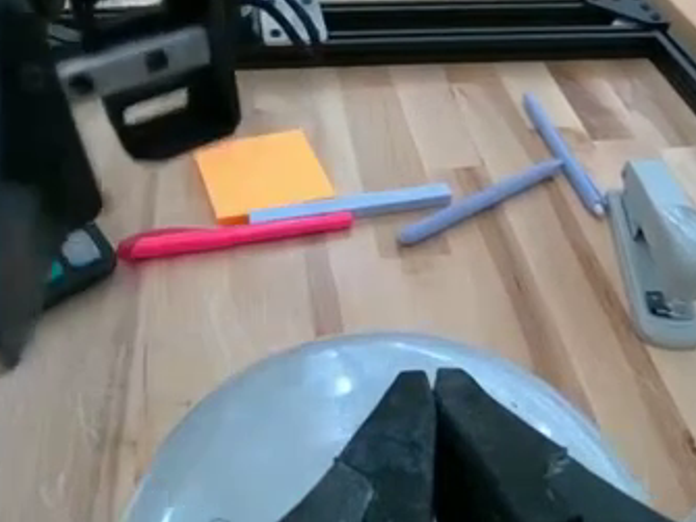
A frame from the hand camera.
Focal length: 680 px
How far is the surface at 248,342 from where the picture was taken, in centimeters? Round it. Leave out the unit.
29
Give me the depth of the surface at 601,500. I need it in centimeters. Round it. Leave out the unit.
6
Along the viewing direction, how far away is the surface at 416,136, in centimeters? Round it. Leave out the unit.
39
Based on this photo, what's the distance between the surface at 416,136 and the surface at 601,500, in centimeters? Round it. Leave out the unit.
34
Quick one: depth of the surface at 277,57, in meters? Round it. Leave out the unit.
0.43
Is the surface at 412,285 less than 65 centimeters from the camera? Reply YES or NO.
YES
